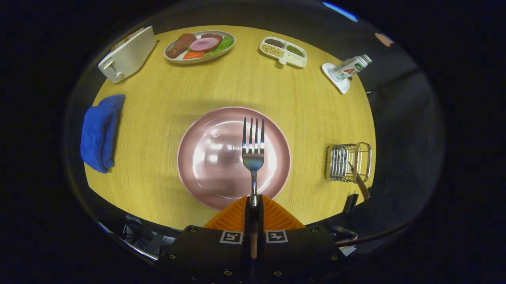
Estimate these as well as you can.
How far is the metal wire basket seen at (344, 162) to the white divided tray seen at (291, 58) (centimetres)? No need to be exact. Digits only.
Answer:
37
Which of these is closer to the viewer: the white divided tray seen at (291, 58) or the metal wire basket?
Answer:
metal wire basket
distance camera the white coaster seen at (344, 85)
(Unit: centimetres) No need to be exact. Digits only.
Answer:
36
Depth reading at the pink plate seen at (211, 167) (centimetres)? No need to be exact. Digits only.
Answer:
22
